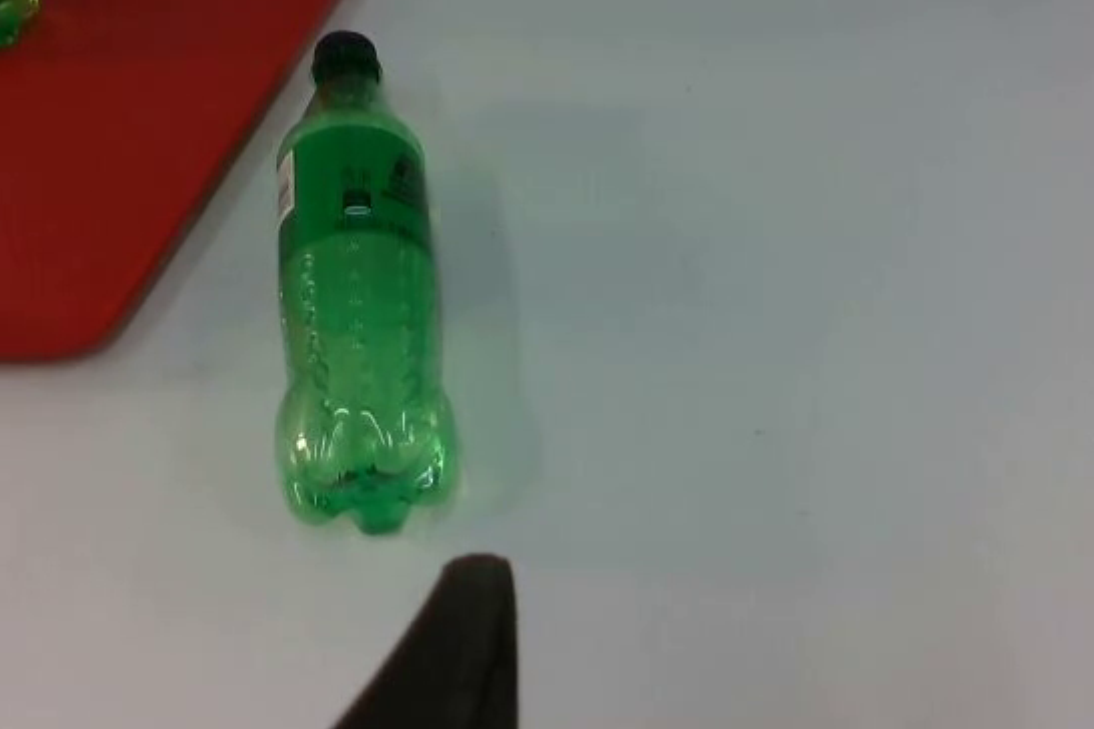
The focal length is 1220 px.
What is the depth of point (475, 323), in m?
0.499
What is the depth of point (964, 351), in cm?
48.3
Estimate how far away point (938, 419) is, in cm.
46.3
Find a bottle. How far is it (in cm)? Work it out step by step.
Pixel: (363, 419)
Opposite edges: (279, 283), (435, 283)
Size in pixels = 435 - 279 = 156 px
True size ≈ 5.7 cm
Depth = focal length × true size / size in pixels = 1220 × 5.7 / 156 = 44.6 cm
